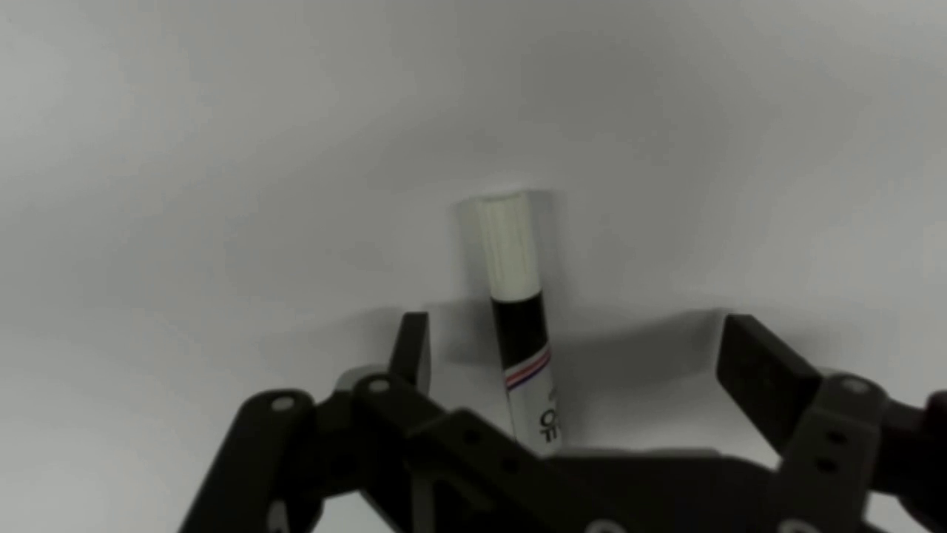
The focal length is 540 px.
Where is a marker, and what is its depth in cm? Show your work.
Position in the image: (504, 224)
Opposite edges: (496, 329), (545, 321)
Size in pixels = sqrt((545 - 496)^2 + (329 - 321)^2) = 50 px
True size ≈ 1.5 cm
Distance = focal length * true size / size in pixels = 540 * 1.5 / 50 = 16.2 cm
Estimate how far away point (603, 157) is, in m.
0.154
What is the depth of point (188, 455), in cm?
19.2
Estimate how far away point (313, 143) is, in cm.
15.5
